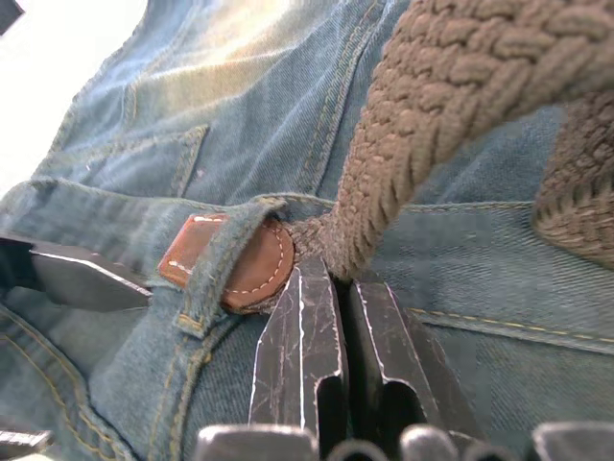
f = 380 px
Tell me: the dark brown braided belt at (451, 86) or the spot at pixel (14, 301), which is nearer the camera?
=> the dark brown braided belt at (451, 86)
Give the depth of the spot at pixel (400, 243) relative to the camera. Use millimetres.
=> about 111 millimetres
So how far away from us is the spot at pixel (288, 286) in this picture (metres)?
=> about 0.078 metres
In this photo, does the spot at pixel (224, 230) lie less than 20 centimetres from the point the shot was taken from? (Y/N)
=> Y
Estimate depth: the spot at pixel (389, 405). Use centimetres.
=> about 6.1 centimetres
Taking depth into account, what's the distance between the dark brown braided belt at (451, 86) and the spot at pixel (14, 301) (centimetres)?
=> about 21.8 centimetres
